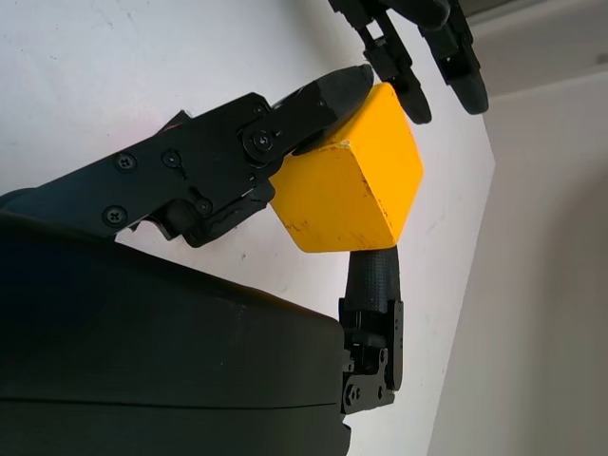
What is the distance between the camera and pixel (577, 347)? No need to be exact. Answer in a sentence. The distance from the camera to pixel (577, 347) comes out to 0.73 metres.
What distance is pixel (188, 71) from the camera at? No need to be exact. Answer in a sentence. From the viewpoint of this photo, pixel (188, 71) is 0.26 metres away.
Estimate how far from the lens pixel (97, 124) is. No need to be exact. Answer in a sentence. Pixel (97, 124) has a depth from the camera of 0.21 metres.
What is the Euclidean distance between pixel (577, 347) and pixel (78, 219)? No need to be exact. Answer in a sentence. Pixel (78, 219) lies at a distance from pixel (577, 347) of about 0.90 metres.
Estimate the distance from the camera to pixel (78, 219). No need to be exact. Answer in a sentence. The camera sees pixel (78, 219) at a depth of 0.07 metres.
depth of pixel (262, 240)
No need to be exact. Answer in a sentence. In camera coordinates, pixel (262, 240) has a depth of 0.32 metres.
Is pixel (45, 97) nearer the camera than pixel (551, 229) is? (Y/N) Y
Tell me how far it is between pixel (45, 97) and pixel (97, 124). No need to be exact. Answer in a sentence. Measured point to point, pixel (45, 97) and pixel (97, 124) are 0.03 metres apart.
